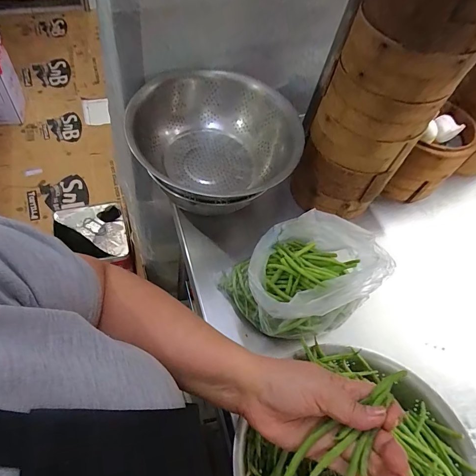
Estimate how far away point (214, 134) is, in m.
0.486
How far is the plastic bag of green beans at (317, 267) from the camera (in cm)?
45.5
